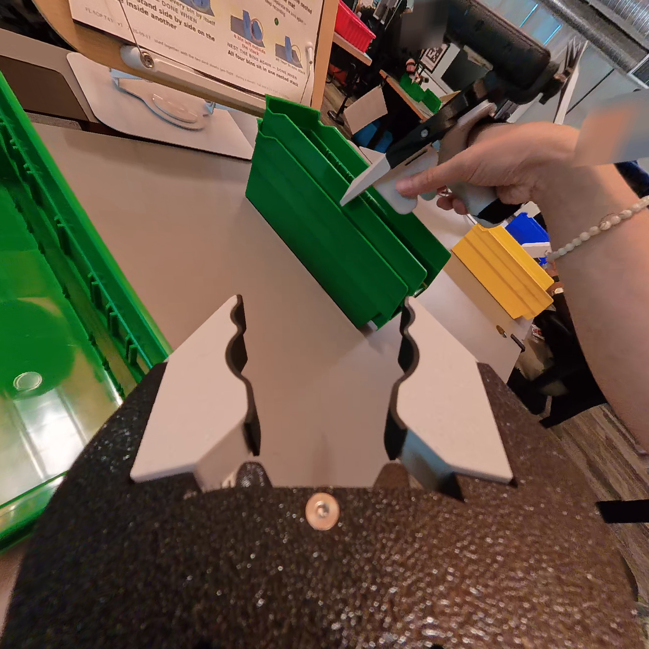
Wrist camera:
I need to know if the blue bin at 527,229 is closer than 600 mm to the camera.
No.
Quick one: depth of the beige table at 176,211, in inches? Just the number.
12.8
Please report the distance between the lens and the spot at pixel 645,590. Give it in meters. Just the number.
1.650
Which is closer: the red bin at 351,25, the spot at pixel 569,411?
spot at pixel 569,411
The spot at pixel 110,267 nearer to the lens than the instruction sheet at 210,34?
Yes.
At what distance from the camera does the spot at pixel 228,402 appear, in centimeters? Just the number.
7.6
